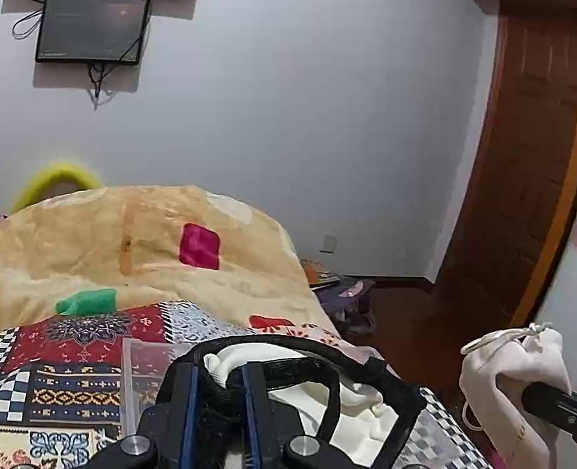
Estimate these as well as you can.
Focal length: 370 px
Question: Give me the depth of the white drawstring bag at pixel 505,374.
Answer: Roughly 0.16 m from the viewpoint.

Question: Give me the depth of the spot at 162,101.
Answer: Roughly 1.33 m from the viewpoint.

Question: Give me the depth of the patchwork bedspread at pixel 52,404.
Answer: Roughly 0.25 m from the viewpoint.

